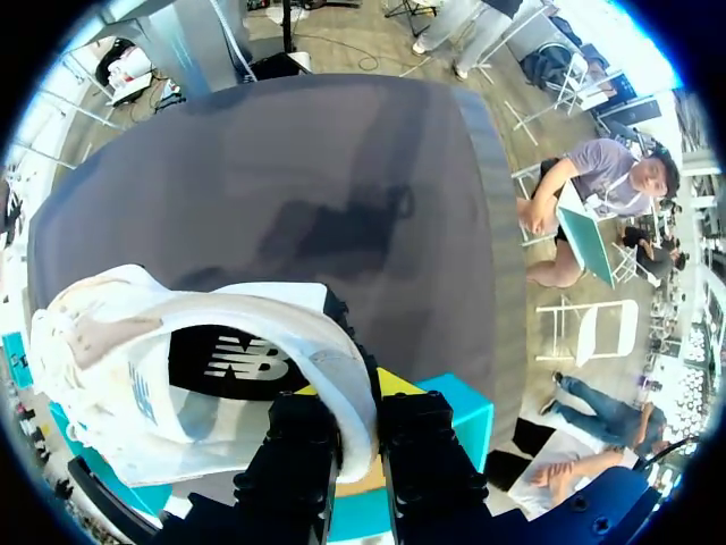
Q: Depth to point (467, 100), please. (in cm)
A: 43.4 cm
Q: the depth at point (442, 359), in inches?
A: 16.9 in
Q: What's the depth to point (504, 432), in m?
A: 0.488 m
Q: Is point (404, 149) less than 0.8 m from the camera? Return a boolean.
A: True
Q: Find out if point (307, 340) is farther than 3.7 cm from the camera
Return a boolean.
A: True
